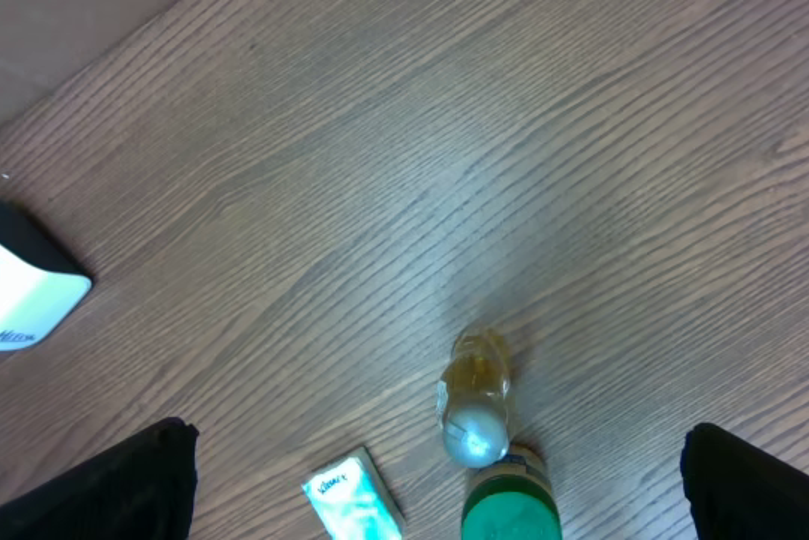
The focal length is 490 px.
The teal packet located at (346, 492) sits 14.8 inches from the camera.
In the plane at right angles to the fingers, the tool must move to align with the teal packet located at (346, 492) by 3.3 inches to the left and 9.6 inches down.
The gripper's remaining advance to be level with the green-lidded jar located at (510, 512) is 5.7 inches.
Relative to the jaws, the side-to-side position of the green-lidded jar located at (510, 512) is 1.4 inches to the right.
